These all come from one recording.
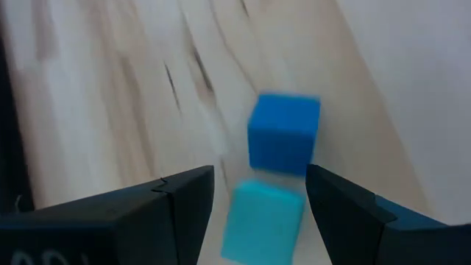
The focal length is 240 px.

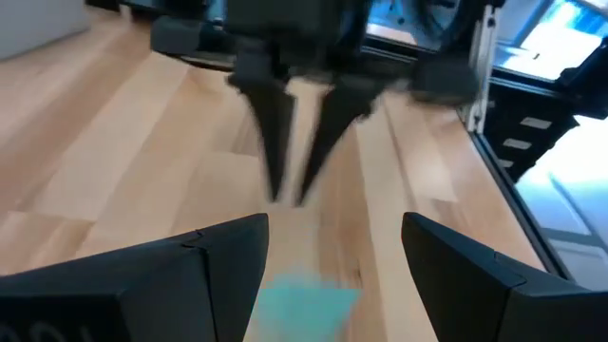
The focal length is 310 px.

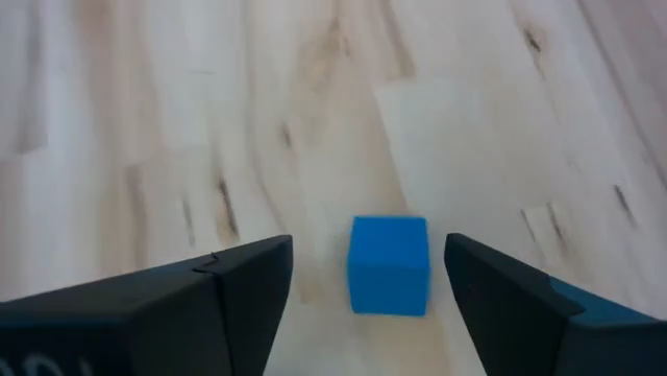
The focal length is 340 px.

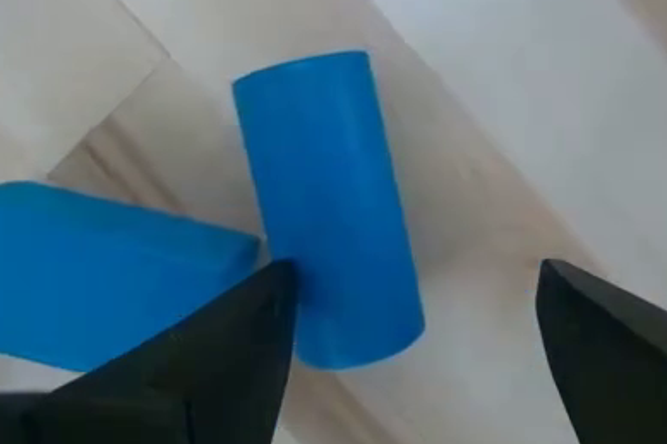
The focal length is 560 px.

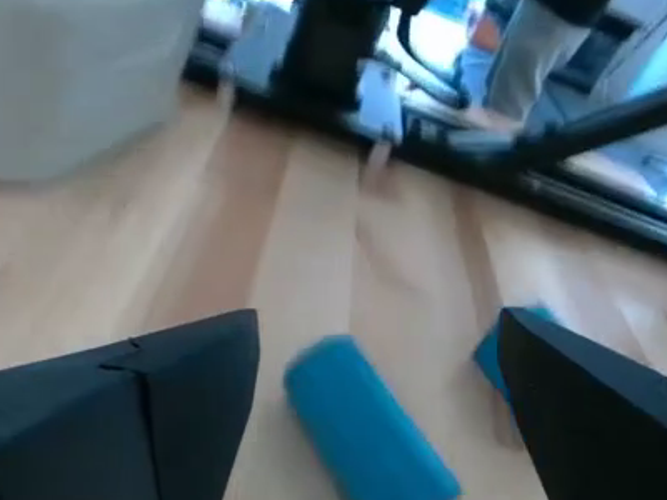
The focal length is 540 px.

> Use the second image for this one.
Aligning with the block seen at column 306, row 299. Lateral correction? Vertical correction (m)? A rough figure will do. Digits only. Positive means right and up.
-0.01, -0.07
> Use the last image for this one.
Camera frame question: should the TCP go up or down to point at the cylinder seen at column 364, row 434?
down
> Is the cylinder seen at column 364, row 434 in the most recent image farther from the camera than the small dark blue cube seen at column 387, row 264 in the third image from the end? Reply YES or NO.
YES
